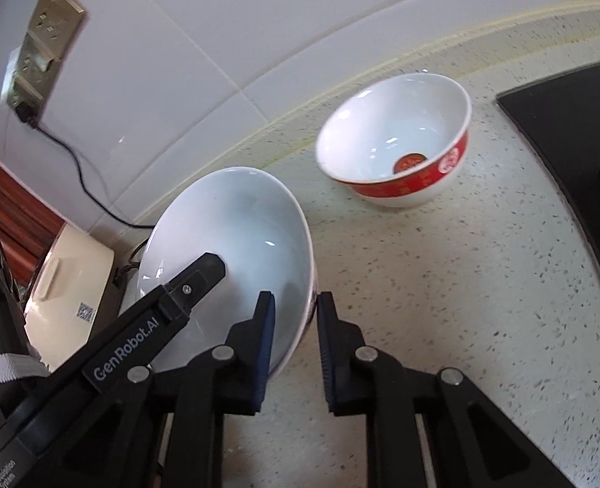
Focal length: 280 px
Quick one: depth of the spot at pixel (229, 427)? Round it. Approx. 0.17 m
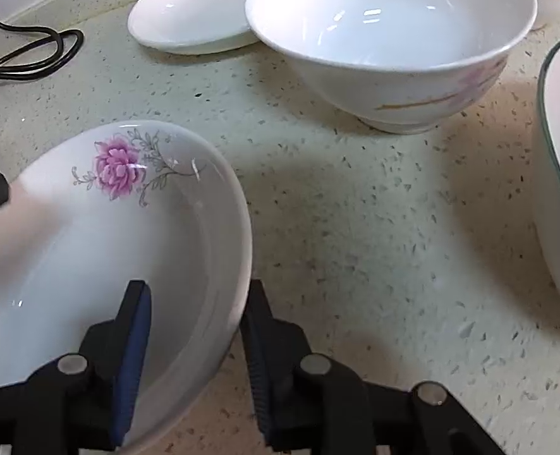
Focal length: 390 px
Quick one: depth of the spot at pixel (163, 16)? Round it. Approx. 0.24 m
